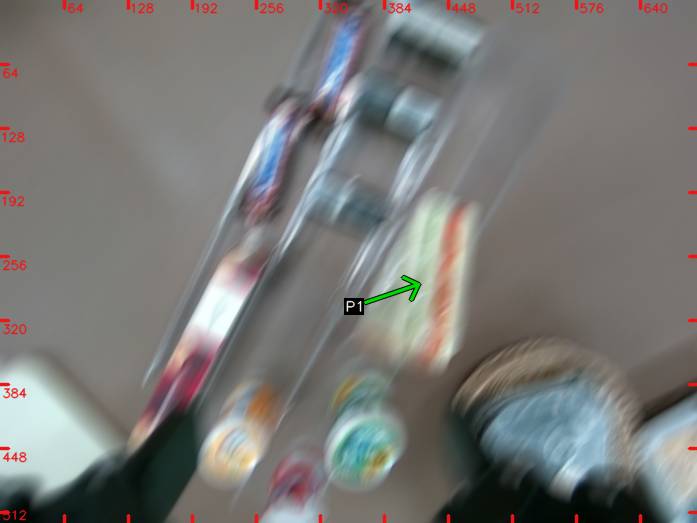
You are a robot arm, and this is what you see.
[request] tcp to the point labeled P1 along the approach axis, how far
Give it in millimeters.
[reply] 165 mm
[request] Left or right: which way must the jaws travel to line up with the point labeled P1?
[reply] right
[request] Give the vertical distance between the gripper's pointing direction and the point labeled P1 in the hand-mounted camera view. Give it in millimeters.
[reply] up: 15 mm
